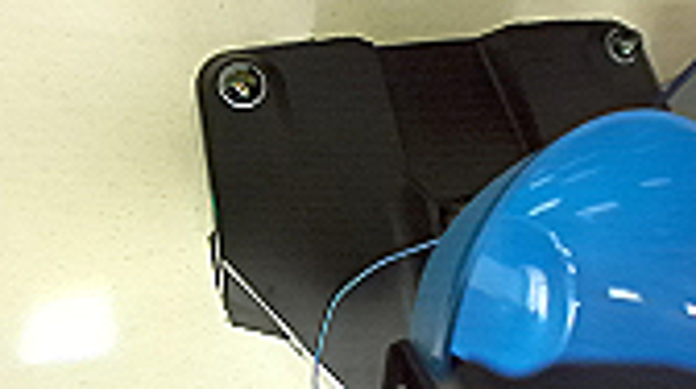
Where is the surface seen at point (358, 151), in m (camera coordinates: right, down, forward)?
(0.012, -0.050, 0.429)

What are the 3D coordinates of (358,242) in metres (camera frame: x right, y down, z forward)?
(0.011, 0.051, 0.405)

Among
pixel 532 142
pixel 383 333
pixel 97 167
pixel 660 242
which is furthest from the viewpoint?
pixel 97 167

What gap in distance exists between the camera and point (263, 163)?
1.363 ft

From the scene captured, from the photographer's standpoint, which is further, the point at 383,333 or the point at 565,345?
the point at 383,333

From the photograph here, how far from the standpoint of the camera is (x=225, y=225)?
1.297 feet

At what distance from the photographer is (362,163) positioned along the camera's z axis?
426mm

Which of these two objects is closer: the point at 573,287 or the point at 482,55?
the point at 573,287

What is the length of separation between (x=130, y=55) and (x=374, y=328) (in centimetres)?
67.0

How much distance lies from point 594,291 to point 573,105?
1.409ft

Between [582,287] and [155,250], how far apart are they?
2.195 ft

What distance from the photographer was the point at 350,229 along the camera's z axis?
1.336ft

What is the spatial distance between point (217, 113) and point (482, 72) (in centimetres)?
36.8

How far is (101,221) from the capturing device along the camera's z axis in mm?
663

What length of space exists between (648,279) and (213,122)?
395 millimetres

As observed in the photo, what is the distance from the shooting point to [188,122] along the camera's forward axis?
69.9cm

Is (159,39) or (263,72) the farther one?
(159,39)

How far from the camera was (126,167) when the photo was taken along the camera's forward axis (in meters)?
0.676

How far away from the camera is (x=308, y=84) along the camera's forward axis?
0.440 m

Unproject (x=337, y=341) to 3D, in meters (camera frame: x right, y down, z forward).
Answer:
(-0.011, 0.151, 0.387)

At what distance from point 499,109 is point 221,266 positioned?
1.372 feet

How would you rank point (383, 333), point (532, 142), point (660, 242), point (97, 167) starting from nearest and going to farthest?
point (660, 242) < point (383, 333) < point (532, 142) < point (97, 167)

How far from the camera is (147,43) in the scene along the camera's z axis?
0.713m
